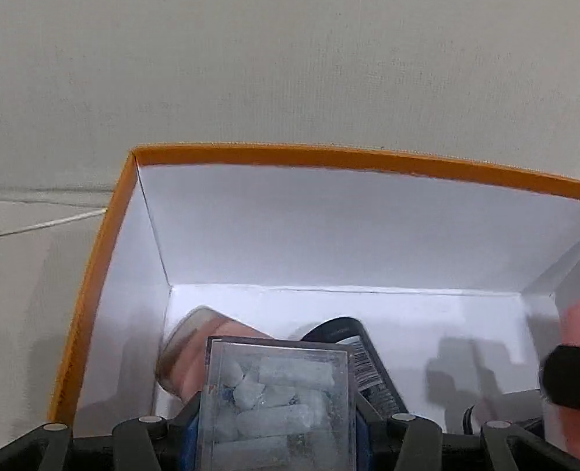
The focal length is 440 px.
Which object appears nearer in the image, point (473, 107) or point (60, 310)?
point (60, 310)

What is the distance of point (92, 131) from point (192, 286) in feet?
0.64

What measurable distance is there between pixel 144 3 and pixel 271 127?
160 millimetres

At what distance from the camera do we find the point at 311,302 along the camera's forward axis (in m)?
0.28

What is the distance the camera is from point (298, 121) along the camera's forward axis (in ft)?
1.21

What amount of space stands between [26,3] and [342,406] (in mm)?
428

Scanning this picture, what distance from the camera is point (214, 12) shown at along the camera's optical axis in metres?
0.33

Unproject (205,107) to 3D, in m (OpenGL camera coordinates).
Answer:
(-0.071, 0.112, -0.361)

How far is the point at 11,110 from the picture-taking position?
0.35 meters

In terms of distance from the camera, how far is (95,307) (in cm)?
15.8

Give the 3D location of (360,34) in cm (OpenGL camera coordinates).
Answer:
(5.9, 17.0, -33.6)

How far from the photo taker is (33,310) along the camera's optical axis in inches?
10.85

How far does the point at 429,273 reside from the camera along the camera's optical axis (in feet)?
0.89

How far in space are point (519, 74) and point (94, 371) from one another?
15.79 inches

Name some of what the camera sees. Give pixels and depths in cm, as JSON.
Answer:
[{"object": "orange box", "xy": [337, 156], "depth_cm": 20.0}, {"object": "pink jar", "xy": [192, 351], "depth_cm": 19.7}]

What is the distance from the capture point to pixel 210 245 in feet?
0.81

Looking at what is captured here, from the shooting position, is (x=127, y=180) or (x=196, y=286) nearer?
(x=127, y=180)

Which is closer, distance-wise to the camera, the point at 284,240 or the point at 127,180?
the point at 127,180
